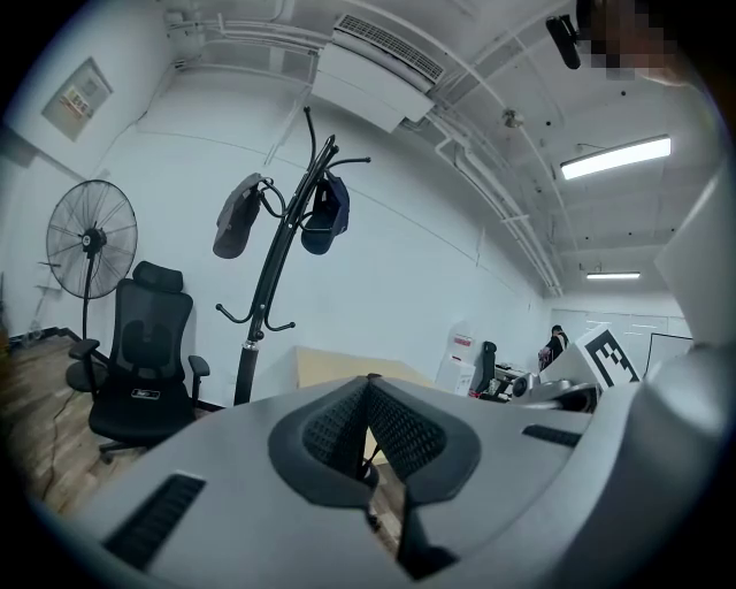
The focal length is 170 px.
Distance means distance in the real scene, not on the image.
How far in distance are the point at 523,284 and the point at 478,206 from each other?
1.952m

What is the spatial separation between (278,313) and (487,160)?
266.0cm

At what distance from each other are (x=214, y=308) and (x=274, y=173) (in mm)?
1168

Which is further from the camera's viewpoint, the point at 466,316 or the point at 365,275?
the point at 466,316

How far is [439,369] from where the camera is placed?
1.880m

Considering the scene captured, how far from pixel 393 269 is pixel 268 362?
1349mm

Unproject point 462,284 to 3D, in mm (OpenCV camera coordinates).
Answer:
(1168, -103, 2006)

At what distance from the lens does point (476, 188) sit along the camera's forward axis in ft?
5.337

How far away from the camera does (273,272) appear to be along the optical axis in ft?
1.546

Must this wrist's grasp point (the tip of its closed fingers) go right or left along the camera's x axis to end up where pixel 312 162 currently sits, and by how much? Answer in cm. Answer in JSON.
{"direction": "left", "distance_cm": 19.8}

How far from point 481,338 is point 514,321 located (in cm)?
116.8

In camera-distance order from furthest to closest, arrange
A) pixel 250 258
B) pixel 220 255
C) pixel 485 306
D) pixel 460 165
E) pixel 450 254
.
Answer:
pixel 485 306 > pixel 450 254 > pixel 460 165 > pixel 250 258 > pixel 220 255

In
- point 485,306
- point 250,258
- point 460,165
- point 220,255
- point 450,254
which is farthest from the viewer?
point 485,306

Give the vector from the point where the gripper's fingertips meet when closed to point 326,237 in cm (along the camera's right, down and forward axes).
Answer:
(-13.8, -22.3, 40.2)

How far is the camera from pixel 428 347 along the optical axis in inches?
71.71

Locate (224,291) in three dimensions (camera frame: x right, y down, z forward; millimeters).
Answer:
(-1056, -10, 1069)

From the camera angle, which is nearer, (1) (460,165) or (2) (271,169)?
(2) (271,169)

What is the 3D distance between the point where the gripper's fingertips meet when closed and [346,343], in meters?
1.425

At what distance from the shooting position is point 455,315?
1.971m

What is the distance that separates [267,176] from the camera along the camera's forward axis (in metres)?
1.141

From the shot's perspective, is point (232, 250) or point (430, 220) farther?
point (430, 220)

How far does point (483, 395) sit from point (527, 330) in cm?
214.7

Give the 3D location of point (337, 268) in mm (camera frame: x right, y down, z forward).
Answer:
(-257, -201, 1413)

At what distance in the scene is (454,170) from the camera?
1950mm

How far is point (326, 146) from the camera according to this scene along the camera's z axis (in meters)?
0.519

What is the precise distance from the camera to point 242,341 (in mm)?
1137

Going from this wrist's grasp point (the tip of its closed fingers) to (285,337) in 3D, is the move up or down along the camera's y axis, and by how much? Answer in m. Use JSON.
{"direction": "down", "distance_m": 0.297}
